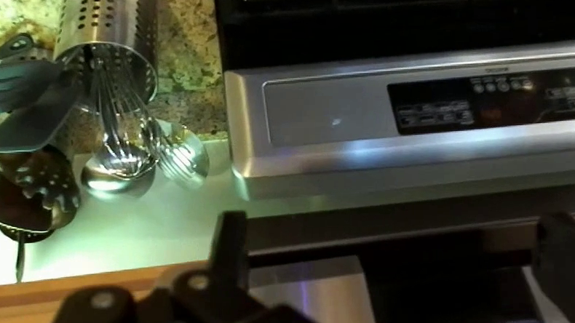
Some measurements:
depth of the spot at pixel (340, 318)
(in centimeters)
29.0 cm.
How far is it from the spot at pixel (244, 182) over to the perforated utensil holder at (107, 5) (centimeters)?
26.4 cm.
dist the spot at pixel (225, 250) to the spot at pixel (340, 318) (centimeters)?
17.8 cm.
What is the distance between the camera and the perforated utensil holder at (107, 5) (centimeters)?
64.2 cm.
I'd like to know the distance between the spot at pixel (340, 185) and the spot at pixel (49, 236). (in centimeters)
40.7 cm.
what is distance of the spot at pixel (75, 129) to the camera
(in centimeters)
70.1 cm.
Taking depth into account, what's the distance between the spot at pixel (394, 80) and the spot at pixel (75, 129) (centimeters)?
42.9 cm.
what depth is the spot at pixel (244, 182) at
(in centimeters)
66.5 cm.
